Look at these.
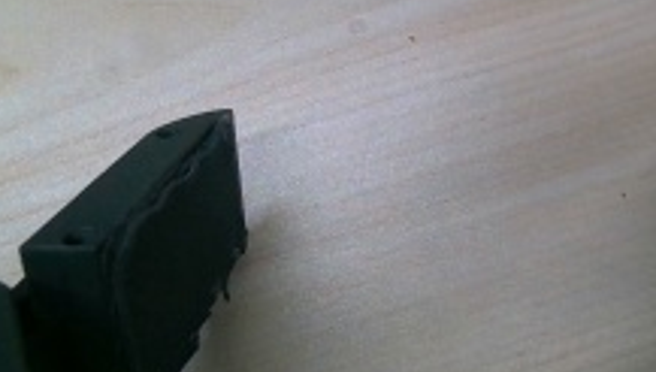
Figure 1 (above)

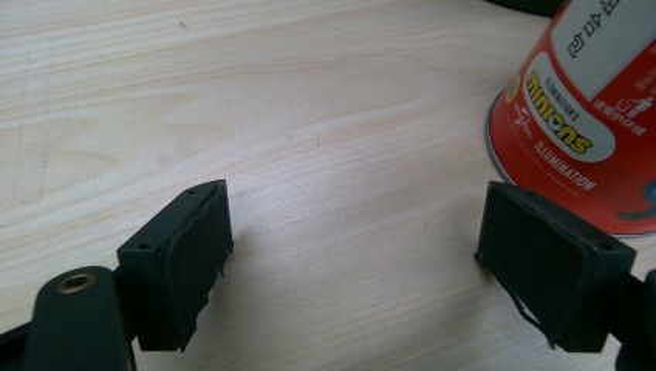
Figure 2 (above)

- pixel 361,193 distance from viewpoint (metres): 0.117
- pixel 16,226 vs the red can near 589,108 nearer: red can near 589,108
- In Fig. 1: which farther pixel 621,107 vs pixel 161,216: pixel 621,107
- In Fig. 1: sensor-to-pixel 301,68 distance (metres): 0.124
